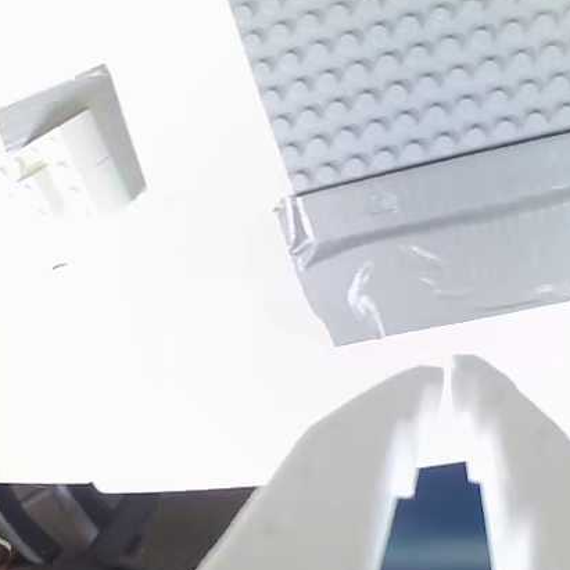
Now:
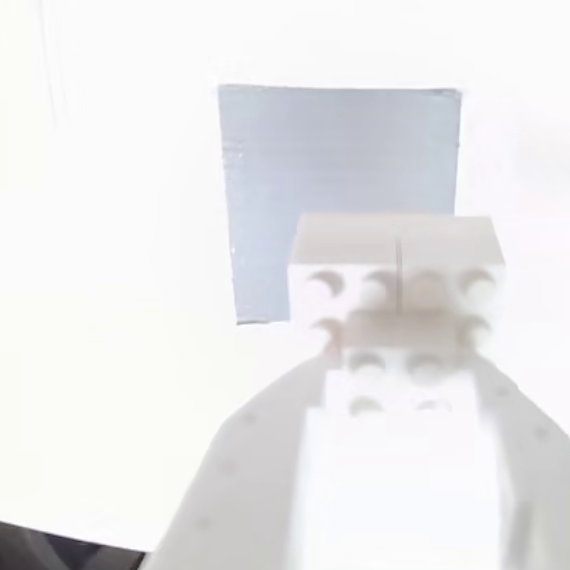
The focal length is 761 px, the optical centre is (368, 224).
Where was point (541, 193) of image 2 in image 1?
[181, 118]
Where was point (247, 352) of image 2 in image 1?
[72, 289]
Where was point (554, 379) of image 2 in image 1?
[264, 263]
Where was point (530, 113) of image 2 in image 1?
[150, 65]
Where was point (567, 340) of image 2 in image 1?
[256, 227]
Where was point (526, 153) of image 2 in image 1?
[159, 93]
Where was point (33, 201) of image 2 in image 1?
out of view
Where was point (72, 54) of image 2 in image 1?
out of view
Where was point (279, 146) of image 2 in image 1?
[34, 141]
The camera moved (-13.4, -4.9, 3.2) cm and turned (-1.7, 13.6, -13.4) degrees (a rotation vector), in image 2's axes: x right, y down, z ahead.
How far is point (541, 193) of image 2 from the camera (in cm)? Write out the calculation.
In image 1: (181, 118)
Lens distortion: too large to triangulate
Depth ~ 16.6 cm
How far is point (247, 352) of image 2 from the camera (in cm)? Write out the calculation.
In image 1: (72, 289)
Lens distortion: too large to triangulate
Depth ~ 18.9 cm
